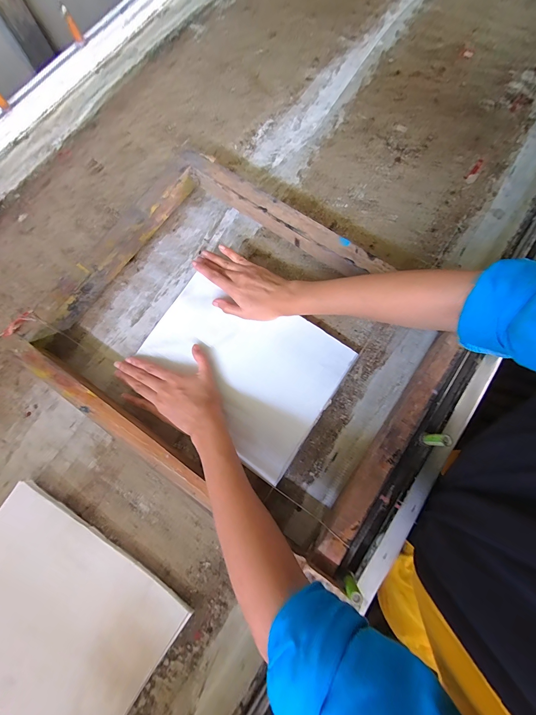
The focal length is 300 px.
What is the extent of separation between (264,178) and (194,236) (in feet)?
0.53

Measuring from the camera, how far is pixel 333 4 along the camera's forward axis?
0.60m

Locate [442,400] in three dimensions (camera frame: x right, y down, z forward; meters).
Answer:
(0.228, 0.056, 0.392)

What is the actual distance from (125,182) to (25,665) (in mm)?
678

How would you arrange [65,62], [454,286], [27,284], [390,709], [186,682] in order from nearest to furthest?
[390,709], [454,286], [186,682], [27,284], [65,62]

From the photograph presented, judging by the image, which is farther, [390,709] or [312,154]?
[312,154]

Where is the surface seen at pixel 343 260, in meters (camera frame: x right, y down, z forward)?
(0.107, -0.139, 0.429)

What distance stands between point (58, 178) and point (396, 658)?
2.437 ft

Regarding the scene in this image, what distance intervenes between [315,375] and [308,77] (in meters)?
0.57

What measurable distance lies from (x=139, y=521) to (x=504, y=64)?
1.00 meters

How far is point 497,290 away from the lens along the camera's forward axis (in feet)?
0.82

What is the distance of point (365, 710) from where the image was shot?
168 mm

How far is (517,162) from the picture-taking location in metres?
0.51

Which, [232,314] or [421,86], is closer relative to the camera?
[232,314]

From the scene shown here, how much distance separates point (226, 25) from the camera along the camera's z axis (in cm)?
60.1

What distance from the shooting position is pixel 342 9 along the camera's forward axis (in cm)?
60.2

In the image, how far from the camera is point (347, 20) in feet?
1.95

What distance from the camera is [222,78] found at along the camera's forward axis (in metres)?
0.57

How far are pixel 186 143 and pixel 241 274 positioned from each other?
301mm

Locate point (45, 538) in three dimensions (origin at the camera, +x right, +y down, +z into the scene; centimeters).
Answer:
(-27.6, 22.5, 37.4)

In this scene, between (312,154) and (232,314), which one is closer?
(232,314)

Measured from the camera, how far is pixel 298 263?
0.48 metres

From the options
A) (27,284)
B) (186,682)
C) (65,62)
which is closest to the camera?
(186,682)
